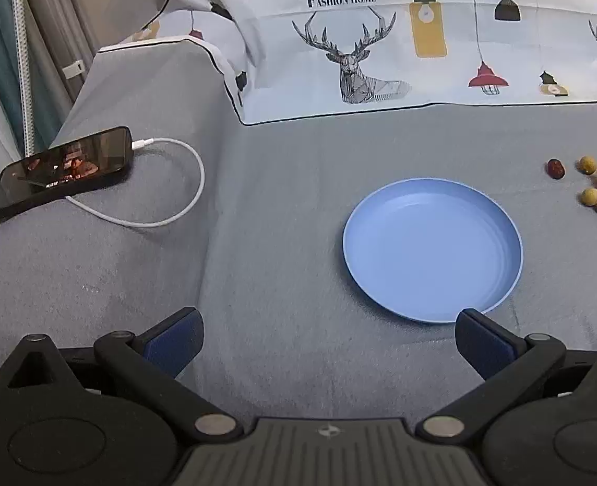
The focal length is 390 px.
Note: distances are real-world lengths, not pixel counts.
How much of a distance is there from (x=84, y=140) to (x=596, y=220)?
61.5 cm

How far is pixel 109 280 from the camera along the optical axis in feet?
0.931

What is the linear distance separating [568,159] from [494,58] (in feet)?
0.858

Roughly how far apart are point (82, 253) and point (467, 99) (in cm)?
61.2

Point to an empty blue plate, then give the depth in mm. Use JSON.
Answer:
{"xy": [432, 253], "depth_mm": 408}

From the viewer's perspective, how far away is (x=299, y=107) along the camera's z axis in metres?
0.630

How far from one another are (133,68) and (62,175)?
0.221m

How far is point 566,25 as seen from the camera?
1.784 feet

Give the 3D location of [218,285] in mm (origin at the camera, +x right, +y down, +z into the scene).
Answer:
(-89, 48, 426)

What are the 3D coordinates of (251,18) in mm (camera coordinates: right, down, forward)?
(-90, -392, 600)

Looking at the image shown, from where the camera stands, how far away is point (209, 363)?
37.0cm

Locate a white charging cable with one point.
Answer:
[202,181]

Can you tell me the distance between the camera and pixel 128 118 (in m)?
0.380

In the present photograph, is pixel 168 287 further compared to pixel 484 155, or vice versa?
pixel 484 155

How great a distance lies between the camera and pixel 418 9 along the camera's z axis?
0.589 m

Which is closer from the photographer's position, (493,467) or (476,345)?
(493,467)

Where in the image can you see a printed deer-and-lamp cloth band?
(448, 36)

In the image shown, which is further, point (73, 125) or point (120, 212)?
point (73, 125)

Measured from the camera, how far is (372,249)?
421 mm

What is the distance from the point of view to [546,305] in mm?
346

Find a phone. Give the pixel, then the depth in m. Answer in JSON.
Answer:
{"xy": [62, 172], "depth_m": 0.320}
